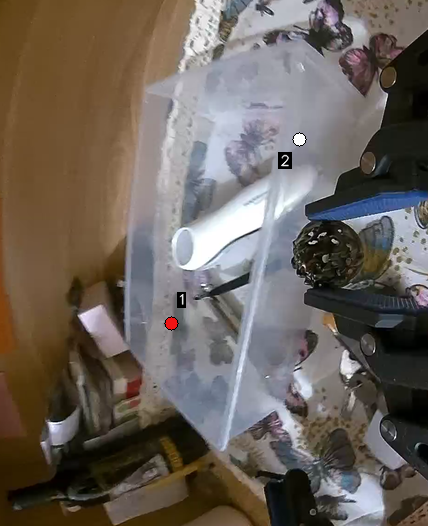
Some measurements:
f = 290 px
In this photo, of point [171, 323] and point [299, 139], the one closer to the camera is point [299, 139].
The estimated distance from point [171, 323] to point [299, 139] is 0.258 metres.
